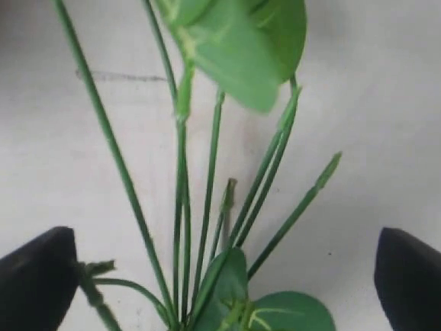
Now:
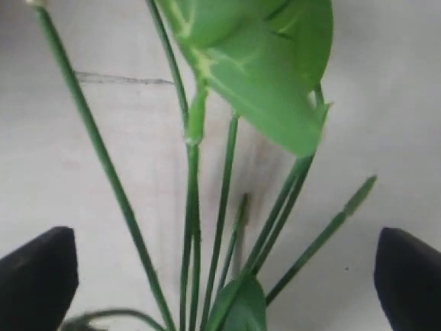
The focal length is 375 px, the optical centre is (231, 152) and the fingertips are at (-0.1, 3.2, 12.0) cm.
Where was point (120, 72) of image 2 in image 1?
[122, 70]
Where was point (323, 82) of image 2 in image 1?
[298, 72]
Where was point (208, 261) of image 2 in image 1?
[197, 243]
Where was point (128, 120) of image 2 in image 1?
[128, 114]
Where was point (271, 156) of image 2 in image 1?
[253, 147]
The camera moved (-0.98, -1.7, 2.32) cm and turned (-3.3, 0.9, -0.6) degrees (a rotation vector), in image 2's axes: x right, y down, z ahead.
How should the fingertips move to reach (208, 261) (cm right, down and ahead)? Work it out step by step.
Match in image 1: (197, 243)
Lens distortion: small
With the camera's turn undone = (197, 243) rotated by (3.3, -0.9, 0.6) degrees = (191, 220)
Shift in y = 220 - 261 = -41 px
Pixels from centre = 220 - 152 = 68 px
Depth = (focal length · move down - pixels from centre · move ahead) / shift = (375 · (-1.7) - 68 · 2.32) / (-41) = (-637.5 - 157.76) / (-41) = -795.26 / (-41) = 19.4 cm
Right of the camera = (x - centre x) · depth / focal length = (208 - 231) · 19.4 / 375 = -1.2 cm
Down from the camera = (y - centre y) · depth / focal length = (261 - 152) · 19.4 / 375 = 5.6 cm
Offset = (right, down, depth) - fingertips = (-1.2, 5.6, 19.4) - (-0.1, 3.2, 12.0) = (-1.1, 2.4, 7.4) cm
Is that point where the fingertips would close? no
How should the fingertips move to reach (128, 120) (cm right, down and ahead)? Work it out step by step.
Match in image 1: (128, 114)
Lens distortion: small
With the camera's turn undone = (128, 114) rotated by (3.3, -0.9, 0.6) degrees = (121, 91)
Shift in y = 91 - 120 = -29 px
Pixels from centre = 91 - 152 = -61 px
Depth = (focal length · move down - pixels from centre · move ahead) / shift = (375 · (-1.7) - (-61) · 2.32) / (-29) = (-637.5 - (-141.52)) / (-29) = -495.98 / (-29) = 17.1 cm
Right of the camera = (x - centre x) · depth / focal length = (128 - 231) · 17.1 / 375 = -4.7 cm
Down from the camera = (y - centre y) · depth / focal length = (120 - 152) · 17.1 / 375 = -1.5 cm
Offset = (right, down, depth) - fingertips = (-4.7, -1.5, 17.1) - (-0.1, 3.2, 12.0) = (-4.6, -4.7, 5.1) cm
Is that point where the fingertips would close? no
